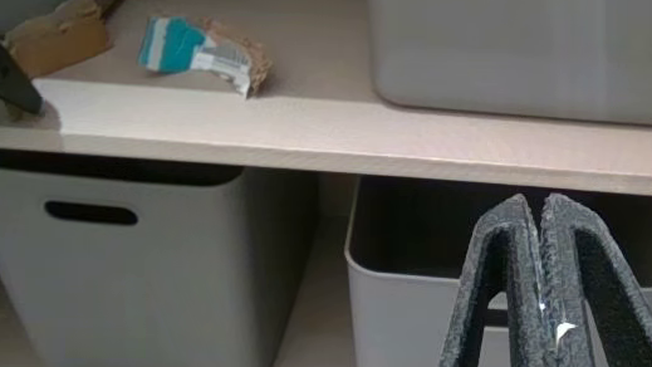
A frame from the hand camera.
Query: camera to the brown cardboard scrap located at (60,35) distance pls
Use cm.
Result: Relative to the camera, the brown cardboard scrap located at (60,35) sits at a depth of 66.0 cm.
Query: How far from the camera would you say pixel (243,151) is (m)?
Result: The estimated depth of pixel (243,151) from the camera is 0.584 m.
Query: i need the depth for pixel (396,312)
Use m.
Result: The range from the camera to pixel (396,312) is 0.658 m.
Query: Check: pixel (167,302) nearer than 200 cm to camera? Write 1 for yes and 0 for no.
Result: 1
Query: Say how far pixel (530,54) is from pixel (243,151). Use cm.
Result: Straight-line distance, pixel (530,54) to pixel (243,151): 21.4 cm.
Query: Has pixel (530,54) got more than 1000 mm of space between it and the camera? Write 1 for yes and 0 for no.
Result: 0
